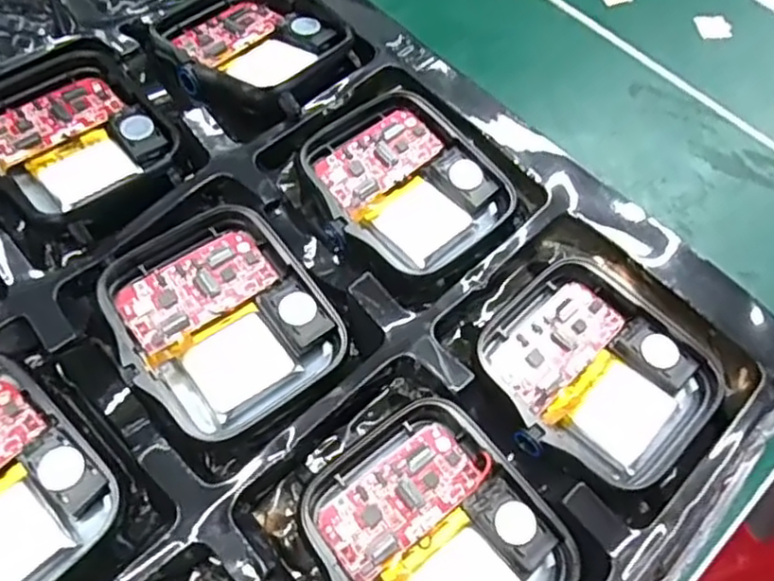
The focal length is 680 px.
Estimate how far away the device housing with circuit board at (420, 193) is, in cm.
15.4
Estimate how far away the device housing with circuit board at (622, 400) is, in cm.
13.6
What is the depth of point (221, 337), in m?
0.129
